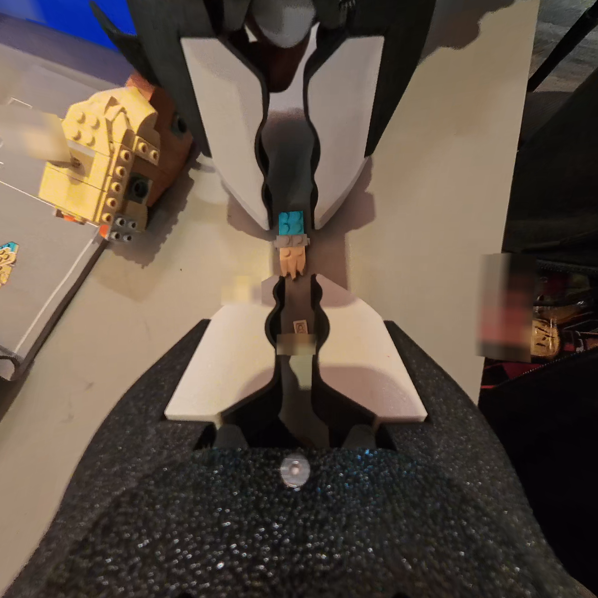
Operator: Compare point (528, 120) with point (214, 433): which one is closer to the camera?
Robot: point (214, 433)
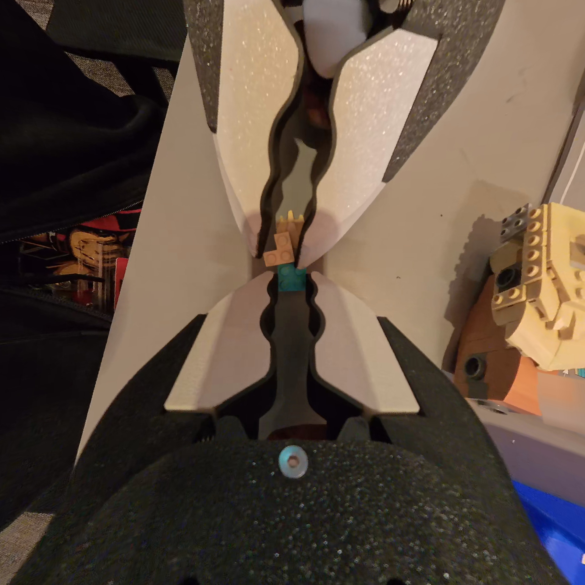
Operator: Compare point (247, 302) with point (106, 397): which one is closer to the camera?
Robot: point (247, 302)
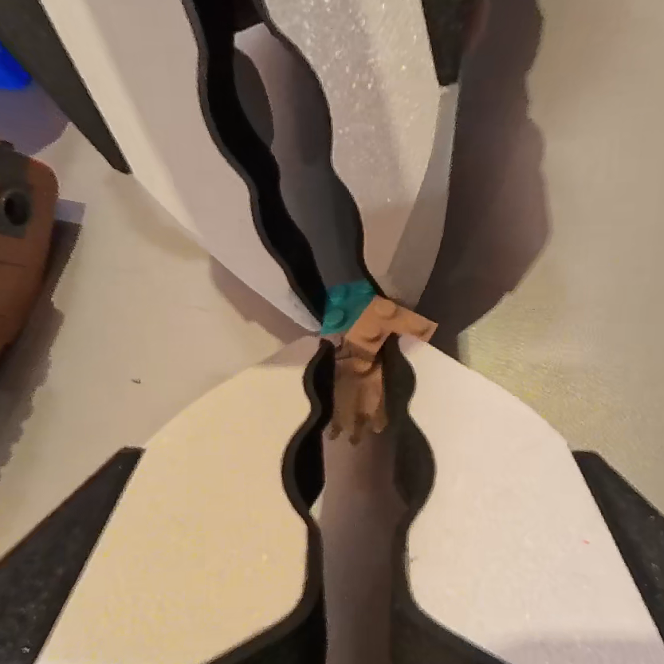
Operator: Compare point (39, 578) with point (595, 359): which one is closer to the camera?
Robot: point (39, 578)
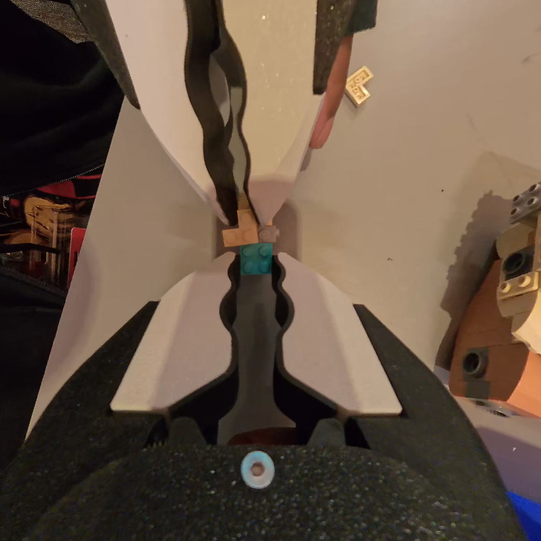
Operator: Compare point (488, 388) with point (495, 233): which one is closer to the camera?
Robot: point (488, 388)
